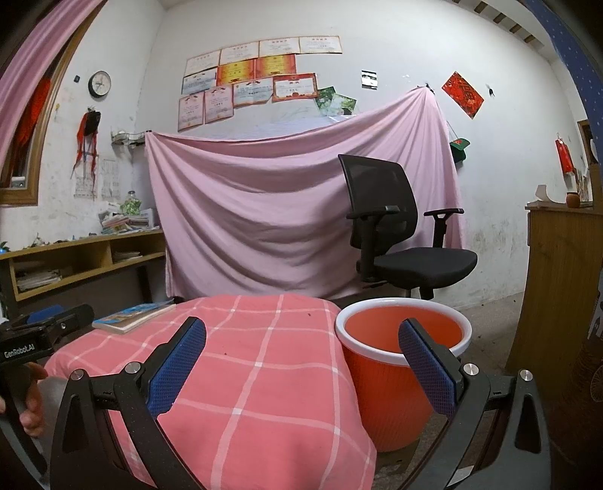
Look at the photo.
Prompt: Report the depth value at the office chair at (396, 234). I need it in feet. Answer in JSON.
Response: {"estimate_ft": 3.7}

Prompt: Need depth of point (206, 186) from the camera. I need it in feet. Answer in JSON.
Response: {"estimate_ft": 4.0}

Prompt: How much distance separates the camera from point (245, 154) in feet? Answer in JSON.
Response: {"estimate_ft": 4.0}

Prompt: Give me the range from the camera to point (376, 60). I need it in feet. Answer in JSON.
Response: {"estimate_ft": 3.7}

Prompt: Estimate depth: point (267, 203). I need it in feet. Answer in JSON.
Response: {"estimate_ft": 4.0}

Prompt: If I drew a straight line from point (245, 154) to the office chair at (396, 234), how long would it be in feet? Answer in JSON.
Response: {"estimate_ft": 3.1}

